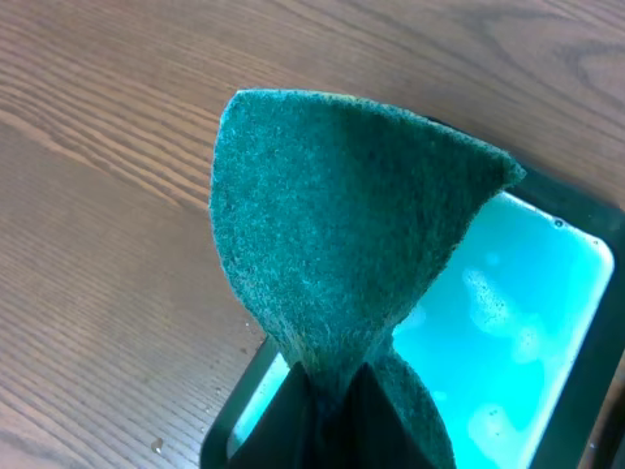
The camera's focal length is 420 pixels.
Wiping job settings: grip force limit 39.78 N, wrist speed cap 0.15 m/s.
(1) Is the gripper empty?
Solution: No, the gripper is holding something.
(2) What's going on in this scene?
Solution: A dark gripper is pinching a teal cloth or sponge-like piece above a dark-rimmed rectangular tray. The tray has a bright turquoise, wet-looking surface. It sits on a brown wood-grain table with a few small droplets on it.
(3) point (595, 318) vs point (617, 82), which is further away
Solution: point (617, 82)
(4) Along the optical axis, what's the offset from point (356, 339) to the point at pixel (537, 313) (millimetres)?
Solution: 200mm
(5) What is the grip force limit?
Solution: 39.78 N
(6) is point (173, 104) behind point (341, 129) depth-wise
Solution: yes
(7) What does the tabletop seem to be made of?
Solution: Wood, or a wood-look material
